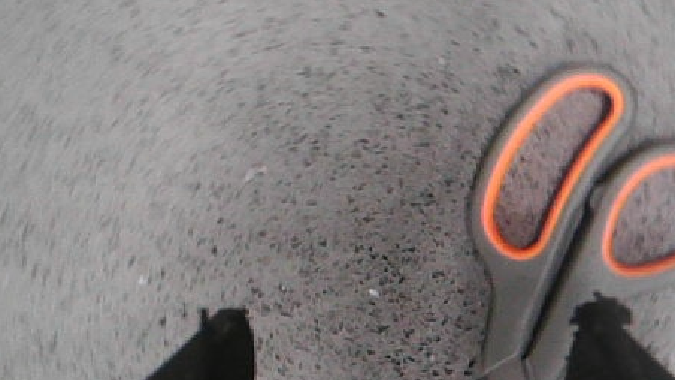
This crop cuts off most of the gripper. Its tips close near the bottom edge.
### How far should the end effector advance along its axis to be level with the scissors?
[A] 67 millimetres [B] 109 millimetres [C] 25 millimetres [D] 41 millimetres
[B] 109 millimetres

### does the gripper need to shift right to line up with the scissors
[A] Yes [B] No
[A] Yes

